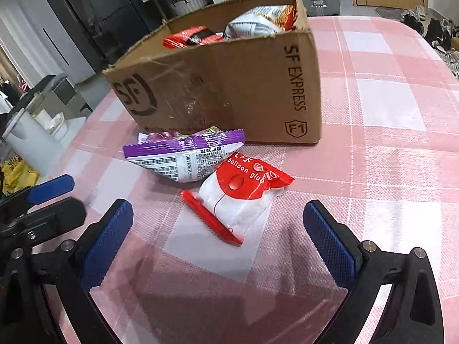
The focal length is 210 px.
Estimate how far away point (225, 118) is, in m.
0.195
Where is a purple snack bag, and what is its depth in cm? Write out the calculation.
Pixel: (183, 156)
Edge pixels: (139, 165), (238, 148)
Apparent span = √((238 − 139)² + (165 − 148)²) = 100 px
True span ≈ 8.6 cm
Depth = focal length × true span ÷ apparent span = 210 × 8.6 ÷ 100 = 18.1 cm
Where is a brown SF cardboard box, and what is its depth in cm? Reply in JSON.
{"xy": [225, 92], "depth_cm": 16.9}
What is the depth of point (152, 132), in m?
0.267
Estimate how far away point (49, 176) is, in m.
0.378
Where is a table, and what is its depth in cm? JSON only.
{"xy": [395, 112], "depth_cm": 17.0}
